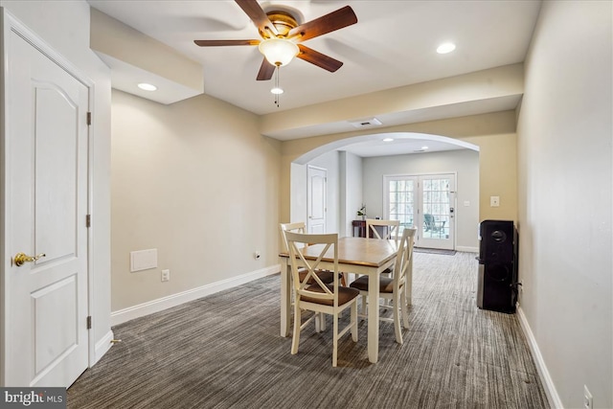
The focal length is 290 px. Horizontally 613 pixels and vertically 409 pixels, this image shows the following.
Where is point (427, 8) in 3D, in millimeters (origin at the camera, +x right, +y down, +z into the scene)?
(906, -1468, 2201)

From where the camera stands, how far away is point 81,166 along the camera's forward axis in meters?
2.07

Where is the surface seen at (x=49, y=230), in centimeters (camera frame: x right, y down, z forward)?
(-154, 16, 177)

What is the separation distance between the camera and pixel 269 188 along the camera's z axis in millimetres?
5031

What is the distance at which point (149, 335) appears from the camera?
2.71 meters

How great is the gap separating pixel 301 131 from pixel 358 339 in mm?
3146

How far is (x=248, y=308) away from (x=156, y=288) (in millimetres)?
1057

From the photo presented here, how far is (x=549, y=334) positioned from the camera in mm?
1864

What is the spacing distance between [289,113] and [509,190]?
310 centimetres

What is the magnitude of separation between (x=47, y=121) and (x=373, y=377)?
8.63 ft

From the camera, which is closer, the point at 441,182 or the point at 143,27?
the point at 143,27

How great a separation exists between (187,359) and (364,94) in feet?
11.6

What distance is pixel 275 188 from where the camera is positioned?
16.9 ft

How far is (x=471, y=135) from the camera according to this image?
3699 millimetres

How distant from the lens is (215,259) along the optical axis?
13.2ft

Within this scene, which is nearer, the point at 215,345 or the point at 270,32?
the point at 270,32

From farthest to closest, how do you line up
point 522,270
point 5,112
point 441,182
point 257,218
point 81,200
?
point 441,182, point 257,218, point 522,270, point 81,200, point 5,112

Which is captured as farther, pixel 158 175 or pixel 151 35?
pixel 158 175

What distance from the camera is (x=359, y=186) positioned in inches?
340

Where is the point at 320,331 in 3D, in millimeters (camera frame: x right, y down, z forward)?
(130, 1191, 2752)

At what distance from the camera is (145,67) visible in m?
2.59

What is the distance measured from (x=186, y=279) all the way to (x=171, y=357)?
4.65 feet

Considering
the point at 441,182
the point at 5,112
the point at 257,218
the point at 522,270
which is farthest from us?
the point at 441,182
